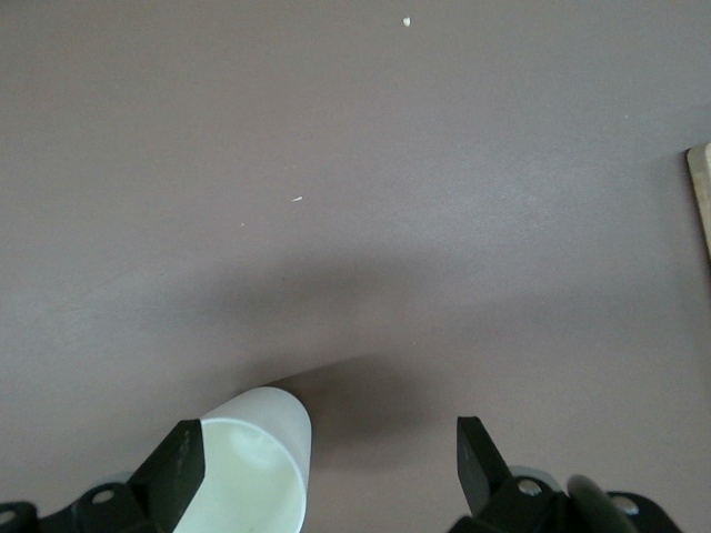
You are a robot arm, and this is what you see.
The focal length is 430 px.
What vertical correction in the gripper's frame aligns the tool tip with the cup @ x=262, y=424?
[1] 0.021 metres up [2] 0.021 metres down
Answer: 2
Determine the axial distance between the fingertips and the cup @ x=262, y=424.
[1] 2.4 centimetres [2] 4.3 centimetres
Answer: 2
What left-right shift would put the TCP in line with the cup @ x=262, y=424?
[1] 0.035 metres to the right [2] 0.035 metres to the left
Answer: 2
